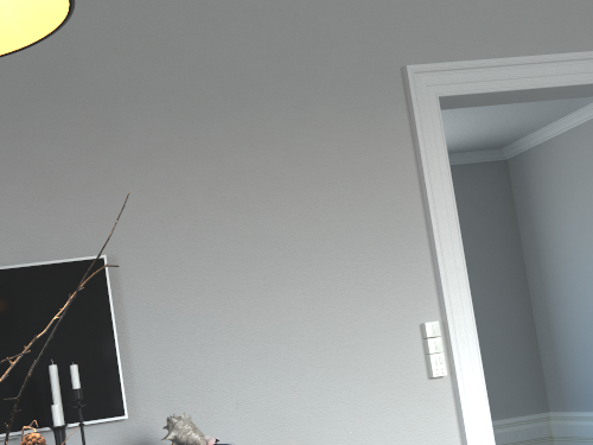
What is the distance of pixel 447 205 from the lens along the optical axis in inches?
170

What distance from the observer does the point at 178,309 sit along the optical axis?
155 inches

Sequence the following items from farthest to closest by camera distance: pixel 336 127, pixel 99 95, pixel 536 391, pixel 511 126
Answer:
1. pixel 536 391
2. pixel 511 126
3. pixel 336 127
4. pixel 99 95

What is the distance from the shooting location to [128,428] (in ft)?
12.5

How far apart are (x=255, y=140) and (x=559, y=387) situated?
5965 millimetres

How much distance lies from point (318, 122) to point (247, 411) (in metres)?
1.17

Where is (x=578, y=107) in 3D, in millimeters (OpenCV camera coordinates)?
(2165, -880, 8415)

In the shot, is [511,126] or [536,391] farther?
[536,391]

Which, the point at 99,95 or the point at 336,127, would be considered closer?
the point at 99,95

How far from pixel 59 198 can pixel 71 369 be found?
0.73m

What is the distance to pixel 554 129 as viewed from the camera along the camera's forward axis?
352 inches

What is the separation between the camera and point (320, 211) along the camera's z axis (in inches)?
164

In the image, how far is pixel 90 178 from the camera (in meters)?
3.92

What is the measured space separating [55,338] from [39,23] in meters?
2.19

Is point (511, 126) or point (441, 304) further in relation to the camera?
point (511, 126)

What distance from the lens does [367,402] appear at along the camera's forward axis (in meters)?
4.08

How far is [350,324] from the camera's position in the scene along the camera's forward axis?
4120 mm

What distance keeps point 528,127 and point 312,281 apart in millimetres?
5242

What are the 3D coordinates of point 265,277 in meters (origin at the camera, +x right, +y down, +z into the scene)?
(-0.12, 0.21, 4.05)

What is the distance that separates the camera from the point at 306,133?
4204mm

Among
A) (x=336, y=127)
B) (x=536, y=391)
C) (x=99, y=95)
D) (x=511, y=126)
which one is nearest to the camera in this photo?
(x=99, y=95)

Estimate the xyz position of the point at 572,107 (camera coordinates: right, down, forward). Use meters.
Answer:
(2.11, -0.88, 8.38)

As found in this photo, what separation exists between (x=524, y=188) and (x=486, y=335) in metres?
1.34
